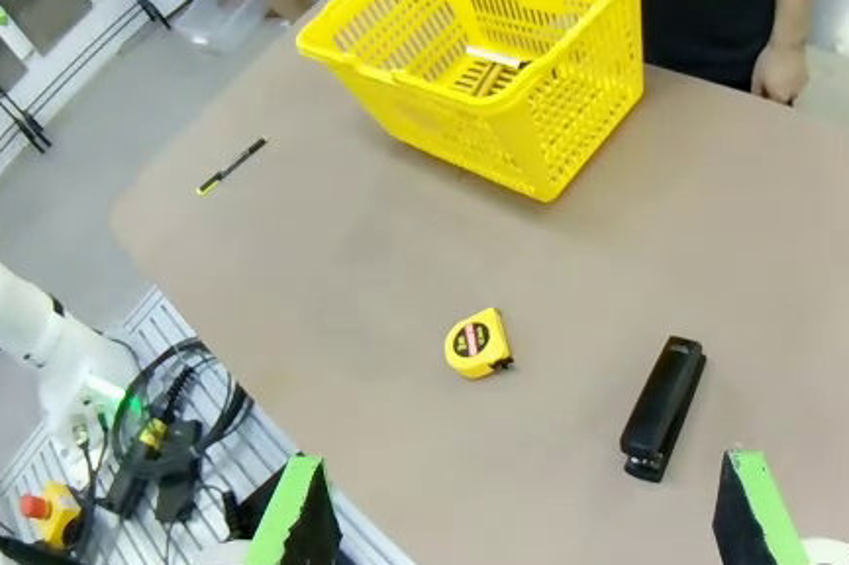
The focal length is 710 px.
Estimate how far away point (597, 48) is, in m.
0.67
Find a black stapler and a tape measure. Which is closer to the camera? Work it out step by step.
Black stapler: at (648, 440), depth ~ 53.6 cm
Tape measure: at (479, 352), depth ~ 65.7 cm
Compare the depths: 53.6 < 65.7
Answer: black stapler
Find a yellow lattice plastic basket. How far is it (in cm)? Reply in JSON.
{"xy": [487, 42], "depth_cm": 94.7}
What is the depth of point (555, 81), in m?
0.64
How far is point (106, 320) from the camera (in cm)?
231.3
